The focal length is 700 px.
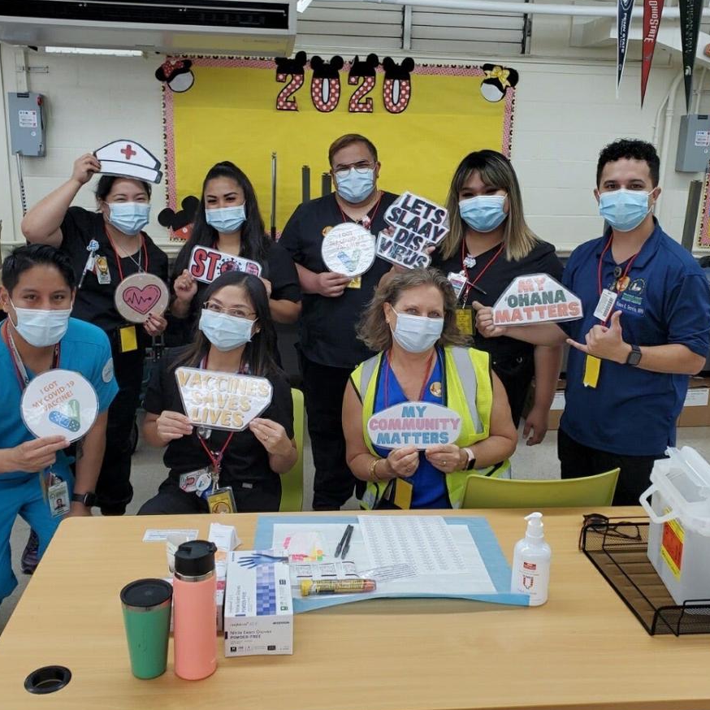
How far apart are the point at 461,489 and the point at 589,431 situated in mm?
569

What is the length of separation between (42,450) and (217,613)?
0.92 metres

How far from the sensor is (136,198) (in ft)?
9.65

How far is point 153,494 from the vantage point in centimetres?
386

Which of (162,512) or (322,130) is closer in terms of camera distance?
(162,512)

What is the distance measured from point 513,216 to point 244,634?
6.54ft

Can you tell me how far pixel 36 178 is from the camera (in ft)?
17.1

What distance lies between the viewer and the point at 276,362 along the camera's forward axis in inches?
99.4

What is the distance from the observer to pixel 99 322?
9.79 feet

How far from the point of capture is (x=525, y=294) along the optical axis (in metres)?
2.46

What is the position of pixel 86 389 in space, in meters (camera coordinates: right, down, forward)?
(-0.79, 0.10, 2.04)

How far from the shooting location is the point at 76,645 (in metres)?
1.37

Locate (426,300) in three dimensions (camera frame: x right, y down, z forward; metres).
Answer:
(0.24, -0.18, 2.30)

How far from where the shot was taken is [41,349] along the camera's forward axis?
228cm

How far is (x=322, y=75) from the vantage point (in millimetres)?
5222

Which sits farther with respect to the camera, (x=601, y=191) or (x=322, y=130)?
(x=322, y=130)

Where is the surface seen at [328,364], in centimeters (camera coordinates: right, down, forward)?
(-12, 4, 313)

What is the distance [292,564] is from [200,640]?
1.22ft

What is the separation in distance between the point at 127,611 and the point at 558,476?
3.41 metres

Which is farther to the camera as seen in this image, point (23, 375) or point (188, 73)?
point (188, 73)

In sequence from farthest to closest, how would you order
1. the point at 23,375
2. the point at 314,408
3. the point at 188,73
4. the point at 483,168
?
the point at 188,73
the point at 314,408
the point at 483,168
the point at 23,375

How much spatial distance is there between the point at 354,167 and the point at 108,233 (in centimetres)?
110

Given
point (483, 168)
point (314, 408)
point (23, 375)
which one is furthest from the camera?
point (314, 408)
